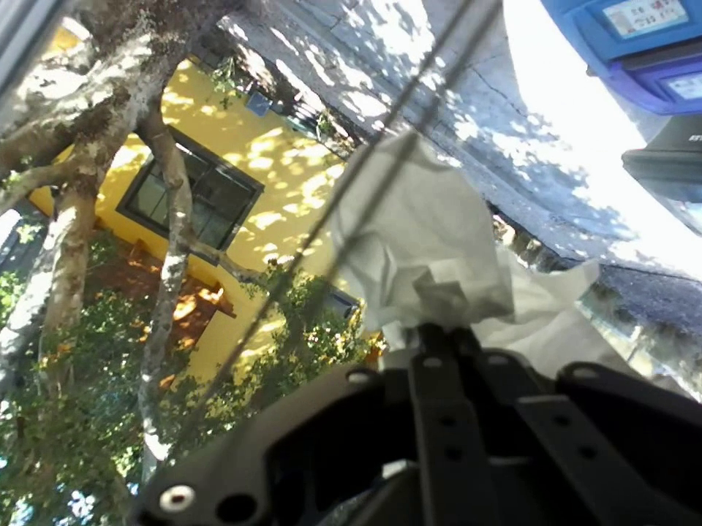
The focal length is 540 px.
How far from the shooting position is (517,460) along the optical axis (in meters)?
0.097

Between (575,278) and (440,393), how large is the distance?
8.6cm

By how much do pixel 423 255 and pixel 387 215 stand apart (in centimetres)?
1.5

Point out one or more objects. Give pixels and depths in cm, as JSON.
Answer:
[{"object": "crumpled white tissue", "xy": [426, 234], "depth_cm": 14.8}]

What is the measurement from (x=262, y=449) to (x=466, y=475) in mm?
36

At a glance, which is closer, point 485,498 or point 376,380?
point 485,498

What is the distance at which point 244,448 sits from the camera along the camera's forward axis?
0.097 m

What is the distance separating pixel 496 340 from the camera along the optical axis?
156 millimetres

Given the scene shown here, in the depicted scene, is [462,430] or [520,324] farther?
[520,324]

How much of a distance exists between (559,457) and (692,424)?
3.5 cm

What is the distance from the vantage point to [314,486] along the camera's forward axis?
111mm

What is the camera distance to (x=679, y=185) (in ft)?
6.254

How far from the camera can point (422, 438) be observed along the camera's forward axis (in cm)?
9.3

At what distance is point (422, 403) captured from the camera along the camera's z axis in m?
0.105

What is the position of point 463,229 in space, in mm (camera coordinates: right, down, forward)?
(31, -9, 149)

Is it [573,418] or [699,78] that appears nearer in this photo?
[573,418]

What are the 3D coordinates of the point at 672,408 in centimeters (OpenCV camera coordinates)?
(6.5, 2.9, 10.9)

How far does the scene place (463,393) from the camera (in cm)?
11.2
